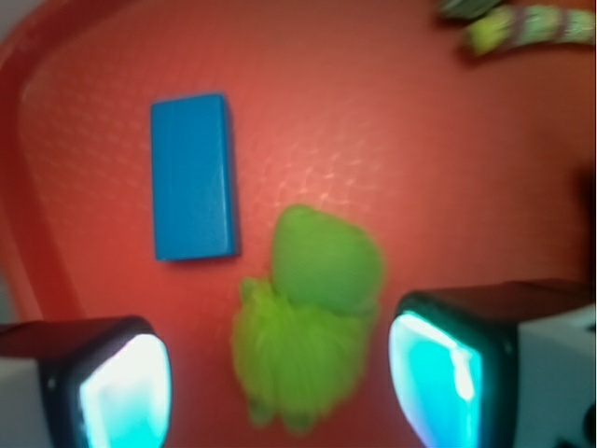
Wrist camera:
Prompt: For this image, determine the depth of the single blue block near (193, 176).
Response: 4.3 in

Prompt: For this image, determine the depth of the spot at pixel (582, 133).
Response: 4.6 in

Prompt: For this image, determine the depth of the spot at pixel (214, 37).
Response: 5.0 in

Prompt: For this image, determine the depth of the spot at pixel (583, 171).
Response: 4.5 in

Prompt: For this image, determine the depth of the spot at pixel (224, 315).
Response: 4.6 in

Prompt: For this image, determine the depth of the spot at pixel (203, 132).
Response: 4.4 in

